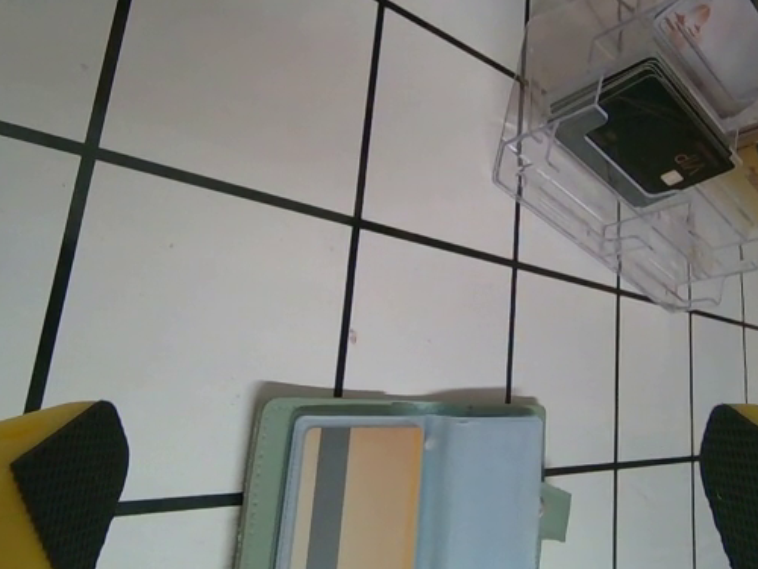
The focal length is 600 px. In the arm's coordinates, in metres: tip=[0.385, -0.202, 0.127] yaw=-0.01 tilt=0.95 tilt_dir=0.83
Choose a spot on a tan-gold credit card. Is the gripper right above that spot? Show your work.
Tan-gold credit card: pixel (358, 490)
Going straight down, the gripper lands at: (143, 382)
Error right in the image ~ 0.074 m
Error up in the image ~ -0.042 m
Image right, in the arm's axes = (cos(yaw), sin(yaw)) = (cos(-0.01), sin(-0.01)) = (1.000, -0.010)
Image up, in the arm's axes = (-sin(yaw), cos(yaw)) = (0.010, 1.000)
Move = error right * image right + error up * image up = 0.074 * (1.000, -0.010) + (-0.042) * (0.010, 1.000) = (0.074, -0.043) m
Goal = tip + move = (0.385, -0.202) + (0.074, -0.043) = (0.459, -0.245) m
Length of the move = sqrt(0.074**2 + (-0.043)**2) = 0.086 m
Lined up (within 0.02 m)? 0.086 >= 0.02, so no
